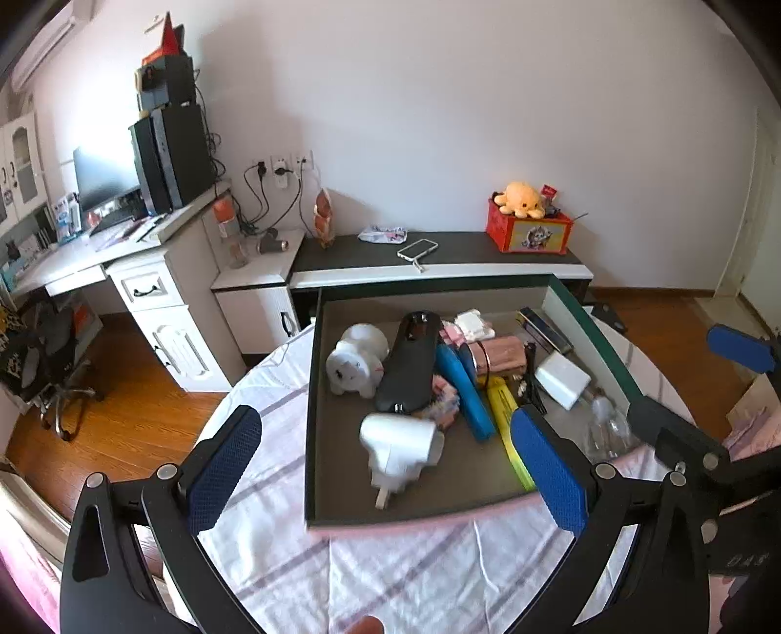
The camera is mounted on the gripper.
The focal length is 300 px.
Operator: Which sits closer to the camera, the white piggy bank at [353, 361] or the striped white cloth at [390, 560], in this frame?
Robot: the striped white cloth
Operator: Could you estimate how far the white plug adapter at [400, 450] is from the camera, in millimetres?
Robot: 187 millimetres
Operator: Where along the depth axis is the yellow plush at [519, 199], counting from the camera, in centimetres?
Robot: 98.1 centimetres
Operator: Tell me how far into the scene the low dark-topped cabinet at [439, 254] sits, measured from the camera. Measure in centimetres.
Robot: 109.1 centimetres
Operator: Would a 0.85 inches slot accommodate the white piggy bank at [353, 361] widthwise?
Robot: no
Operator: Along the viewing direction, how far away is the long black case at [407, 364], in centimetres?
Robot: 25.8 centimetres
